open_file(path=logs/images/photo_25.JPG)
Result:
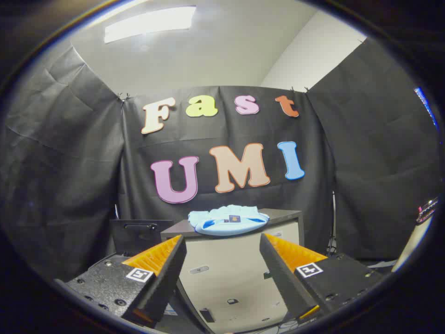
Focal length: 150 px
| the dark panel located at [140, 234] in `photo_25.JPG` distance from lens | 22 in. |
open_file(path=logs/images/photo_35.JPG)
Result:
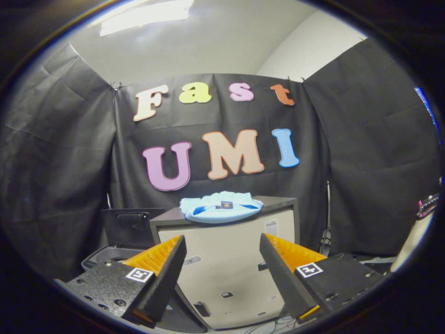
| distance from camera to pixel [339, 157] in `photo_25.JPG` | 39 in. |
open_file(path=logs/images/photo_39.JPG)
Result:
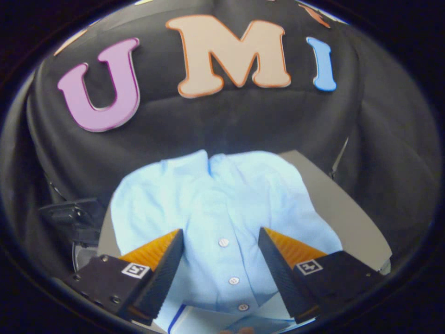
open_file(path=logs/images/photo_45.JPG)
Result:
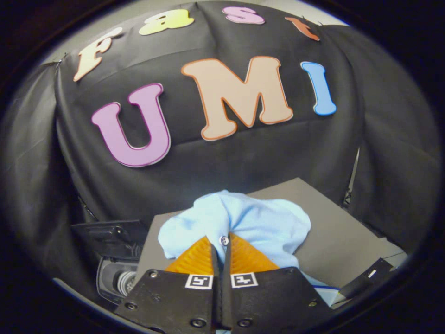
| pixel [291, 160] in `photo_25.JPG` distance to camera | 39 in. |
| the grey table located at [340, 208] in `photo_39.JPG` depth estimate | 6 in. |
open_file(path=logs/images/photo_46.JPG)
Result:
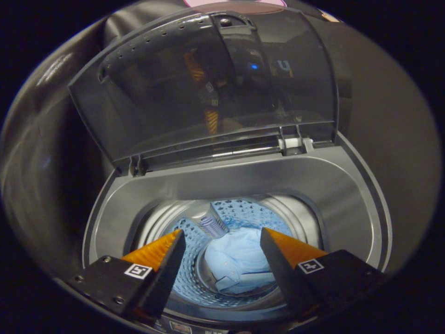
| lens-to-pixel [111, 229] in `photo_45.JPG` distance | 12 in. |
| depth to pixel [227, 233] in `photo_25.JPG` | 13 in. |
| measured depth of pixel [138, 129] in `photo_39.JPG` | 15 in. |
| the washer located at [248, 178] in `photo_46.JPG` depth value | 8 in. |
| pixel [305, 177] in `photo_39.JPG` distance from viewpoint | 9 in. |
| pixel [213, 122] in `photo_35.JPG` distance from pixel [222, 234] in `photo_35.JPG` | 31 in. |
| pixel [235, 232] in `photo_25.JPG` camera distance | 13 in. |
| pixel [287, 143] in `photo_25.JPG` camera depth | 41 in. |
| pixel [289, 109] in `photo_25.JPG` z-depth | 45 in. |
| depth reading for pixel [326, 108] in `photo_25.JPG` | 42 in. |
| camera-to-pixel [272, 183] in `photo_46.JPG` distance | 8 in. |
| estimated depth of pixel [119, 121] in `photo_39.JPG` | 14 in. |
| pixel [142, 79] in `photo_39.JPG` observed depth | 12 in. |
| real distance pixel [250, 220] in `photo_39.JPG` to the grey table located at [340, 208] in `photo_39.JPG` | 5 in. |
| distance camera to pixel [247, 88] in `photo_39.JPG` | 15 in. |
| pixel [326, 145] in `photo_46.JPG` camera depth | 7 in. |
